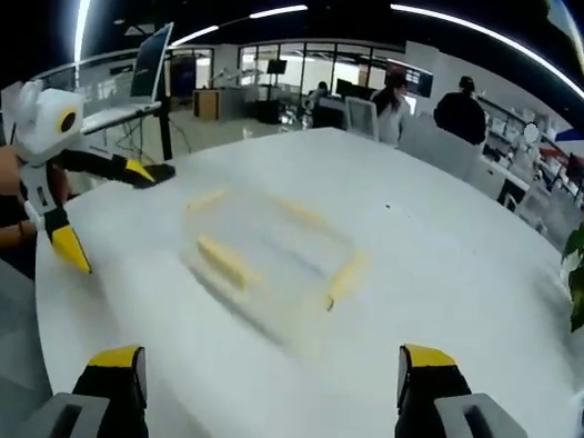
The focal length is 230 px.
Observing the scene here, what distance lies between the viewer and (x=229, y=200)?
406 millimetres

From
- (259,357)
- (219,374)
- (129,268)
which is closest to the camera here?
(219,374)

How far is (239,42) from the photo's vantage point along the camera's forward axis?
185.84 inches

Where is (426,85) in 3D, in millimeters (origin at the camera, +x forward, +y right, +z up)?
(2406, 1845, 1823)

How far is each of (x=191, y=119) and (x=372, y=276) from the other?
5254mm

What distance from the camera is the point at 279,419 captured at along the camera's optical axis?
13.7 centimetres

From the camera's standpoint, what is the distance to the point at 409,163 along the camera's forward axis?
0.80m

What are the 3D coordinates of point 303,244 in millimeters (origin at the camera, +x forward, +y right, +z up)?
(329, 17, -35)

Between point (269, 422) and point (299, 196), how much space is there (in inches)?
14.73

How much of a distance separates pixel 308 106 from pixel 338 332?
4959mm

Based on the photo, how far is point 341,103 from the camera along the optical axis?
11.877ft

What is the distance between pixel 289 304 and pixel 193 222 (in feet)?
0.65

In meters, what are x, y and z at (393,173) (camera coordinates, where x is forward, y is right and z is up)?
(0.659, 0.309, 0.139)

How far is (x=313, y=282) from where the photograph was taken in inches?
10.64

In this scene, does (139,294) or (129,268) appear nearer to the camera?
(139,294)

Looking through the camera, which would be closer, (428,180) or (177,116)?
(428,180)

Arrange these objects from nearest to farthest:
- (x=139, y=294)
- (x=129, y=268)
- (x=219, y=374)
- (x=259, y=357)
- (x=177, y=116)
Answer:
1. (x=219, y=374)
2. (x=259, y=357)
3. (x=139, y=294)
4. (x=129, y=268)
5. (x=177, y=116)

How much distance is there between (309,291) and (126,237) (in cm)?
27.9

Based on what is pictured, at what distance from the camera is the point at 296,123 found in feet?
15.10

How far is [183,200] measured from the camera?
1.281 ft

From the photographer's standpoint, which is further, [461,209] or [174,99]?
[174,99]

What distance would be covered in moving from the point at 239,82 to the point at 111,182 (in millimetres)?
5298

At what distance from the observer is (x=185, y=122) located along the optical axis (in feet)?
13.74
